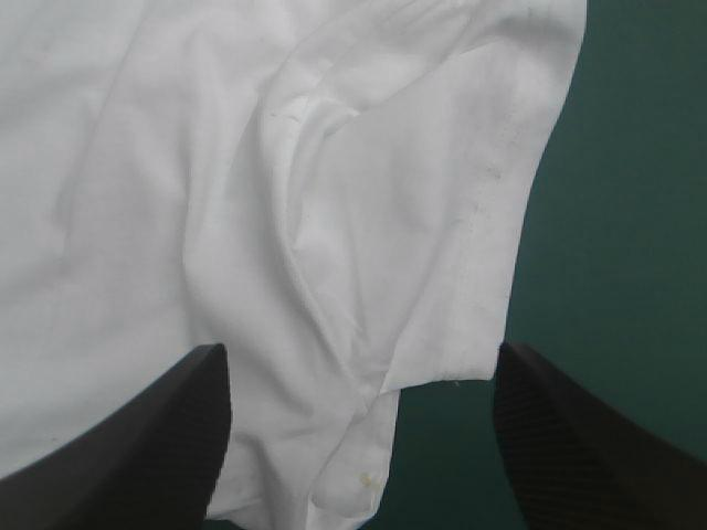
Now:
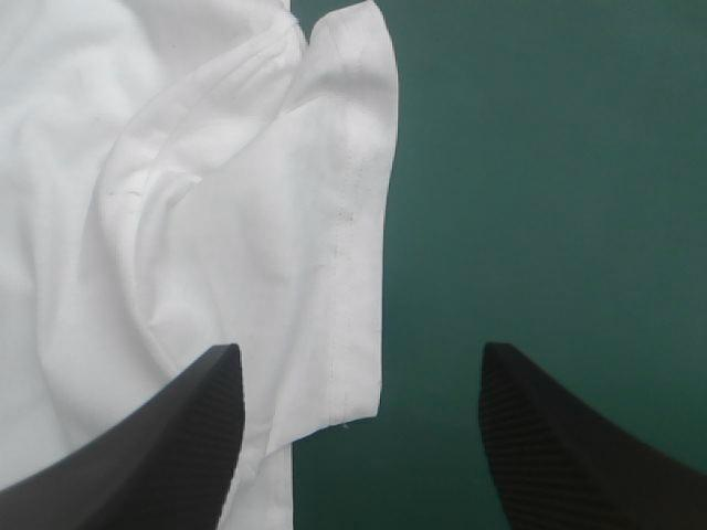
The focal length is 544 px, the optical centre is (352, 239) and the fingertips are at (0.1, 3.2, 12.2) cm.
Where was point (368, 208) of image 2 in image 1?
[518, 168]
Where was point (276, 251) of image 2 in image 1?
[421, 197]
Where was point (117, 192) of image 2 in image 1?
[279, 115]
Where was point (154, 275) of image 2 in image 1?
[302, 202]
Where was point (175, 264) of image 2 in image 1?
[321, 194]
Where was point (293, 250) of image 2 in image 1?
[438, 199]
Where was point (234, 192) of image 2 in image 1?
[390, 131]
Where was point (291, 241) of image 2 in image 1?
[437, 190]
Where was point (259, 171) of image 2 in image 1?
[418, 113]
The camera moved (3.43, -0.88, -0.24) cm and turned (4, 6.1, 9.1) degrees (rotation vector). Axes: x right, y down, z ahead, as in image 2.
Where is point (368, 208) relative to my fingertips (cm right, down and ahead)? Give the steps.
Match in image 1: (518, 168)
Lens distortion: small
With the camera's turn undone = (518, 168) rotated by (-4, -6.1, -9.1) degrees = (446, 188)
Shift in x = 446 - 368 = 78 px
Pixels from centre = 446 - 352 = 94 px
Depth = (focal length · move right - pixels from centre · move ahead) / shift = (544 · 3.43 - 94 · (-0.24)) / 78 = (1865.92 - (-22.56)) / 78 = 1888.48 / 78 = 24.2 cm
Right of the camera = (x - centre x) · depth / focal length = (368 - 352) · 24.2 / 544 = 0.7 cm
Down from the camera = (y - centre y) · depth / focal length = (208 - 239) · 24.2 / 544 = -1.4 cm
From the fingertips = (right, down, depth) - fingertips = (0.7, -1.4, 24.2) - (0.1, 3.2, 12.2) = (0.6, -4.6, 12.0) cm
Between the fingers? no
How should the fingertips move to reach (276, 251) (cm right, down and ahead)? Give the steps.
Match in image 1: (421, 197)
Lens distortion: small
With the camera's turn undone = (421, 197) rotated by (-4, -6.1, -9.1) degrees = (358, 229)
Shift in x = 358 - 276 = 82 px
Pixels from centre = 358 - 352 = 6 px
Depth = (focal length · move right - pixels from centre · move ahead) / shift = (544 · 3.43 - 6 · (-0.24)) / 82 = (1865.92 - (-1.44)) / 82 = 1867.36 / 82 = 22.8 cm
Right of the camera = (x - centre x) · depth / focal length = (276 - 352) · 22.8 / 544 = -3.2 cm
Down from the camera = (y - centre y) · depth / focal length = (251 - 239) · 22.8 / 544 = 0.5 cm
From the fingertips = (right, down, depth) - fingertips = (-3.2, 0.5, 22.8) - (0.1, 3.2, 12.2) = (-3.3, -2.7, 10.6) cm
Between the fingers? no
